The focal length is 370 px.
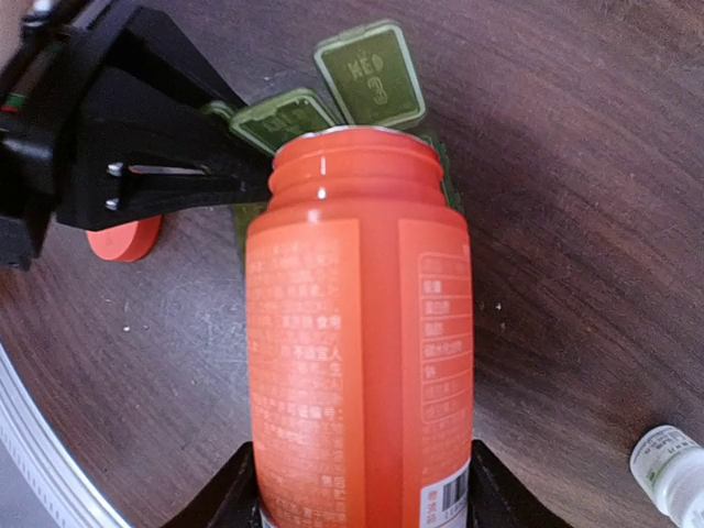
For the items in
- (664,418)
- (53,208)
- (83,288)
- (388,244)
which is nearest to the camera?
(388,244)

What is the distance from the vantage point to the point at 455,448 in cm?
6.4

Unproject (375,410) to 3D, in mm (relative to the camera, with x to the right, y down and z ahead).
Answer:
(3, 24, 58)

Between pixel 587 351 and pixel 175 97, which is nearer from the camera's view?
pixel 175 97

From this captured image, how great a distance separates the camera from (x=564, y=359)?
0.432 feet

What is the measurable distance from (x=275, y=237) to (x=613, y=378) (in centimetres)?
14.5

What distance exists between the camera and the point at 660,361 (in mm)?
119

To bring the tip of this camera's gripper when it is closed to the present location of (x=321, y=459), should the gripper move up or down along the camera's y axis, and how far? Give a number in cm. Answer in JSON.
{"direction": "up", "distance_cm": 2.0}

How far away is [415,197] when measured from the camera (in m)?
0.07

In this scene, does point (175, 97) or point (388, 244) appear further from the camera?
point (175, 97)

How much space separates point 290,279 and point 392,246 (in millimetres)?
18

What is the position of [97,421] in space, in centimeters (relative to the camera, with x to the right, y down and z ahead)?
(-18.4, 11.4, 20.3)

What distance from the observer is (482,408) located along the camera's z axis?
14.0 cm

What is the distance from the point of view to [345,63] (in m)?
0.10

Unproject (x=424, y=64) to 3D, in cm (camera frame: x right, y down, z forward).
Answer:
(3.0, -8.8, 14.9)

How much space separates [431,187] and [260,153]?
0.08 metres

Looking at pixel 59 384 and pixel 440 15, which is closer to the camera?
pixel 440 15

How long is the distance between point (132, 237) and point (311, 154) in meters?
0.15

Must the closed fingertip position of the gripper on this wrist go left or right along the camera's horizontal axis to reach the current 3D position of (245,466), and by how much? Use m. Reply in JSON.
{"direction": "left", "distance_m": 0.027}

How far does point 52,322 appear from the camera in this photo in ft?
0.72

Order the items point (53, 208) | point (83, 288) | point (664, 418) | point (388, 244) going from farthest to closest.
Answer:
point (83, 288) → point (664, 418) → point (53, 208) → point (388, 244)

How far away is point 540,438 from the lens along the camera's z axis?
0.13 meters

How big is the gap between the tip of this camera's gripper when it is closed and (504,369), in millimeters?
75

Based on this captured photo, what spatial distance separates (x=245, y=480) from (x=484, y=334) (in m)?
0.10

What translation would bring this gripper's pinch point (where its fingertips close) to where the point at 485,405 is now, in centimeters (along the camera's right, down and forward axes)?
(5.1, 0.5, 4.8)

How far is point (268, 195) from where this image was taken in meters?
0.14
